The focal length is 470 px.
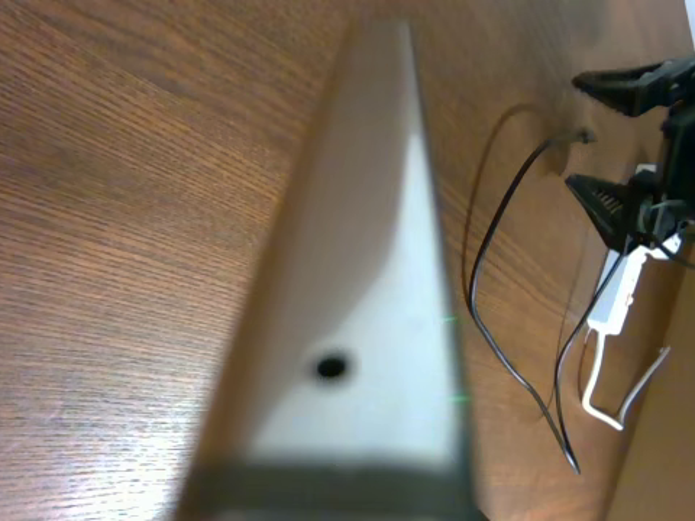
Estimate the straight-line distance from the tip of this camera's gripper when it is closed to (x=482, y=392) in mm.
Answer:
329

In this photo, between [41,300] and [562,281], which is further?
[562,281]

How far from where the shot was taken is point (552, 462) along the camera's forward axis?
54.3 centimetres

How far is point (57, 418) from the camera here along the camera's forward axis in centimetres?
18.3

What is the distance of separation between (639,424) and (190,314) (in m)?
0.874

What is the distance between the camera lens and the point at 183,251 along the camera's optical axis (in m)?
0.201

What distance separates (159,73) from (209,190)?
0.157 feet

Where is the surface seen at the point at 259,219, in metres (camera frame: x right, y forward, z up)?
(-0.040, 0.222, 0.019)

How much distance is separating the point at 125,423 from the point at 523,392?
368mm

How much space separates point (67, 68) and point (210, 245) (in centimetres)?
8.1

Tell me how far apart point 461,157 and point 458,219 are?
0.139 ft

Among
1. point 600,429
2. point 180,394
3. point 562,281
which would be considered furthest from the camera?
point 600,429

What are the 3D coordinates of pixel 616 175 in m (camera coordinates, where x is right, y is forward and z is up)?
(0.299, 0.499, 0.094)

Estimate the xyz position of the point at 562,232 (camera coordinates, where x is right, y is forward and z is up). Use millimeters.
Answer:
(207, 437, 27)

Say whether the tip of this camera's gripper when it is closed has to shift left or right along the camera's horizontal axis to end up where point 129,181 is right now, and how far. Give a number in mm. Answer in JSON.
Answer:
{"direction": "left", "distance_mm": 88}

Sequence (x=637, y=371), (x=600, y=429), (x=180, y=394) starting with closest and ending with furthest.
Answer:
(x=180, y=394), (x=600, y=429), (x=637, y=371)

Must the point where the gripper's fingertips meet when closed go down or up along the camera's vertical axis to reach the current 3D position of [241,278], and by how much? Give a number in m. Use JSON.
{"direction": "up", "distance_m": 0.026}

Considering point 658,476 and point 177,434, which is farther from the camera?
point 658,476

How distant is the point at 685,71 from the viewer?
0.287 metres

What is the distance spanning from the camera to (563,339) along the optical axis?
0.492 metres

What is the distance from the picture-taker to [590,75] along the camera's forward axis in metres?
0.350

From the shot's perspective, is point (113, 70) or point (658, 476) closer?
point (113, 70)

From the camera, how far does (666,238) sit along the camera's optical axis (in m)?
0.331

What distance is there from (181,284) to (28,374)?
60 mm

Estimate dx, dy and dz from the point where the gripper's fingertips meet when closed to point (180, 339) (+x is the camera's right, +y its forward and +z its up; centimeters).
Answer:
(-7.8, 11.3, 0.0)

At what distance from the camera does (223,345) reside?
22.3 centimetres

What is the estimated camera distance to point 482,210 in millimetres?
340
